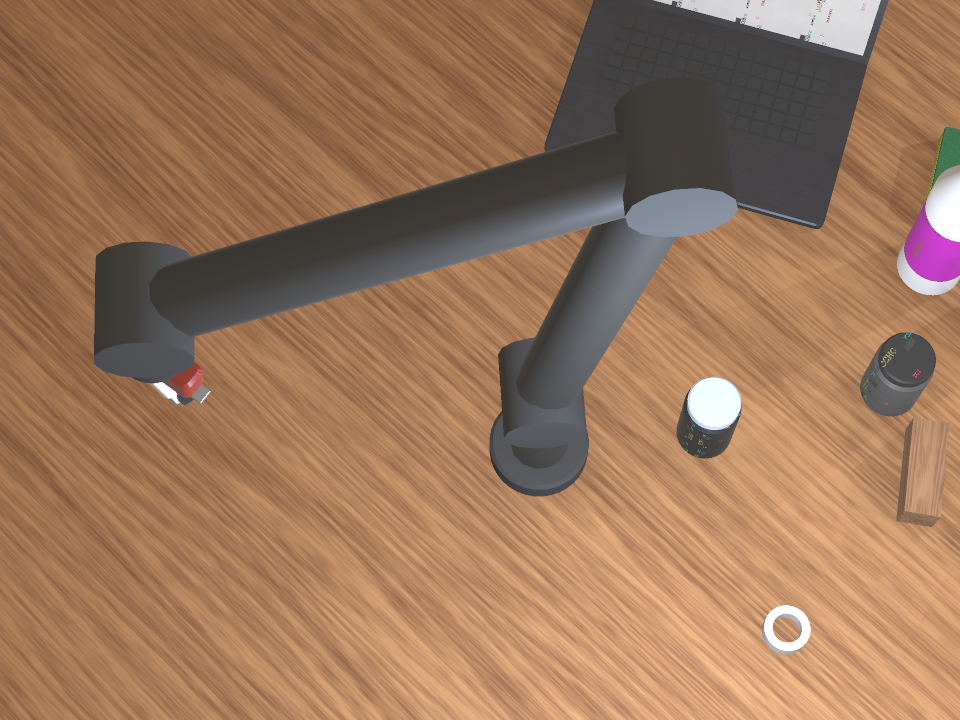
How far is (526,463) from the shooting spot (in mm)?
1945

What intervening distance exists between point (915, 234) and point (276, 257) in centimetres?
86.0

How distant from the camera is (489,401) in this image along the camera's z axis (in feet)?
6.613

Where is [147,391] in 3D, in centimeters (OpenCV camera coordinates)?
(-38.4, 3.6, 202.5)

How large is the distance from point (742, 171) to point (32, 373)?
34.24 inches

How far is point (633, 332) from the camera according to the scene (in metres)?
2.043

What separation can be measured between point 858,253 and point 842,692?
0.521m

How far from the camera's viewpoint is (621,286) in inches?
58.15

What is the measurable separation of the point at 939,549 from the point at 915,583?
49 mm

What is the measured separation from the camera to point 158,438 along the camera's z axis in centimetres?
200.5

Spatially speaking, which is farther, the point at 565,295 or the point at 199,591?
the point at 199,591

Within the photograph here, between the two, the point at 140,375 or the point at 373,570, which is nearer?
the point at 140,375

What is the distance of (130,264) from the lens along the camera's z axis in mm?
1475

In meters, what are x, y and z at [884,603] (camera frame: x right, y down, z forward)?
(0.444, 0.267, 1.927)

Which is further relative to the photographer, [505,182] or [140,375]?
[140,375]

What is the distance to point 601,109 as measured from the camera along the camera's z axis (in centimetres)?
213.3

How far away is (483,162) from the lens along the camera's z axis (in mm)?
2123

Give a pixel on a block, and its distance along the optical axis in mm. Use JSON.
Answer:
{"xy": [923, 472], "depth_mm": 1935}
